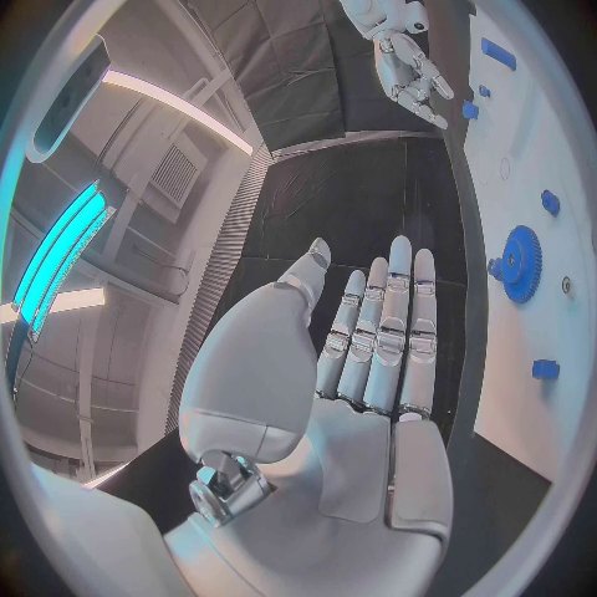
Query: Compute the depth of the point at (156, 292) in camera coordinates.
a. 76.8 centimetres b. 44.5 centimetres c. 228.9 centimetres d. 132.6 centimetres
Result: d
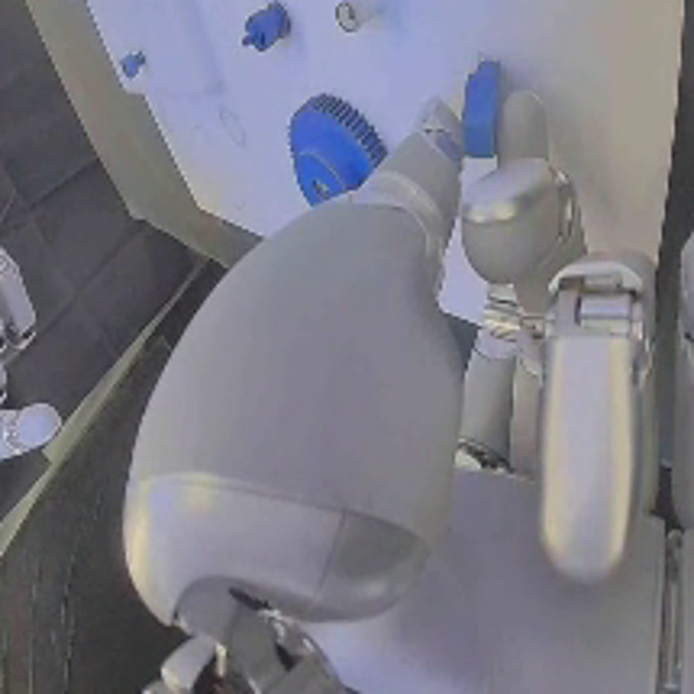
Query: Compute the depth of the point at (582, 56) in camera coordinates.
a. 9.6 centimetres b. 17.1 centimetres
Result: a
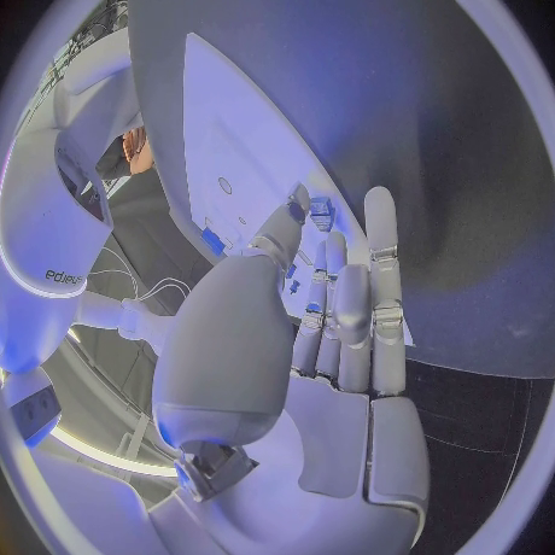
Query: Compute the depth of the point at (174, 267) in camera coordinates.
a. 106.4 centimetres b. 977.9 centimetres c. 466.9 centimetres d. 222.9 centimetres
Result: a
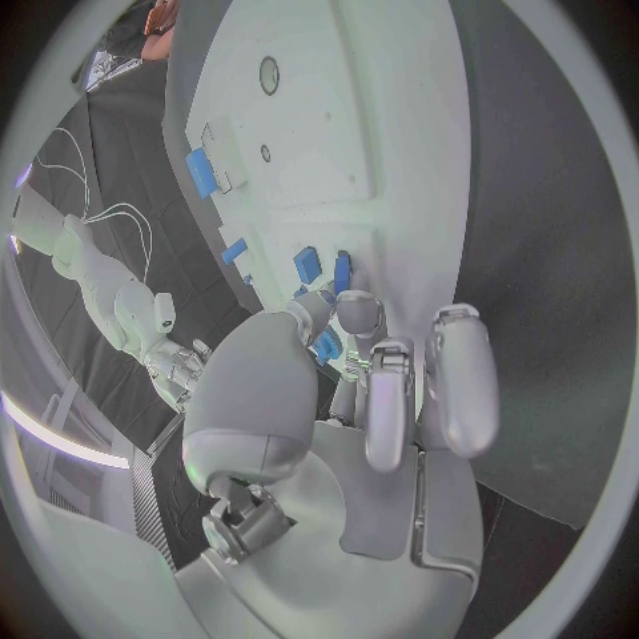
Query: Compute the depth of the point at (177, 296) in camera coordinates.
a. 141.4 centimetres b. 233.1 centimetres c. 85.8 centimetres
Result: c
